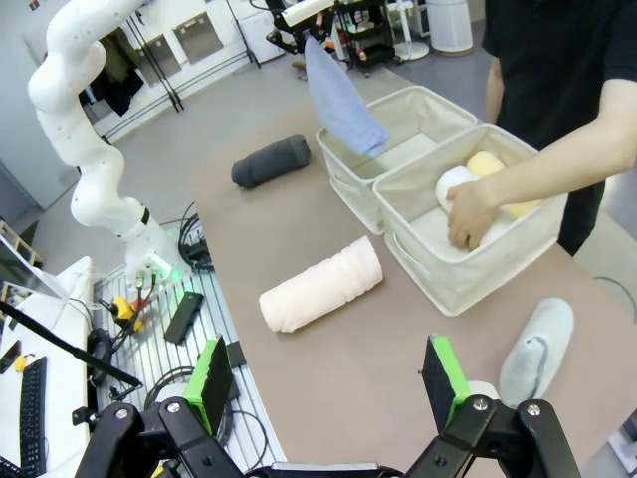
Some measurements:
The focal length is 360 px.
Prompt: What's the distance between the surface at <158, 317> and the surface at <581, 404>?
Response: About 100.1 centimetres.

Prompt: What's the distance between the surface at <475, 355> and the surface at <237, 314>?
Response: About 44.3 centimetres.

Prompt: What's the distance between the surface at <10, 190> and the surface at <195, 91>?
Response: About 282.8 centimetres.

